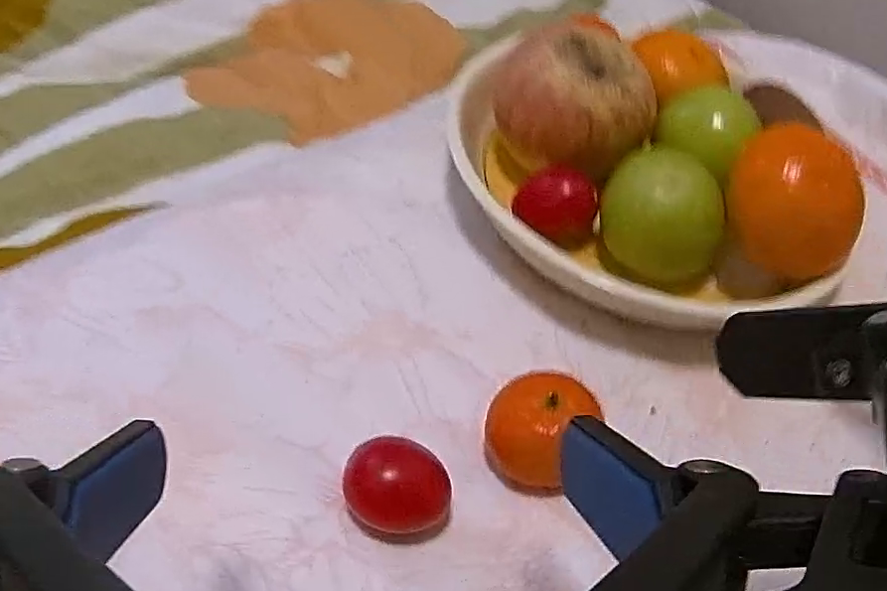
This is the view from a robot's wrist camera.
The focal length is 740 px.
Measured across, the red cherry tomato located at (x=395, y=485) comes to 34 mm.
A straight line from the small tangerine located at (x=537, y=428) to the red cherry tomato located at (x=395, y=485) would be 47 mm long.
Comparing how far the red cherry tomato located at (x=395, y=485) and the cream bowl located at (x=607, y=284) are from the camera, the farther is the cream bowl.
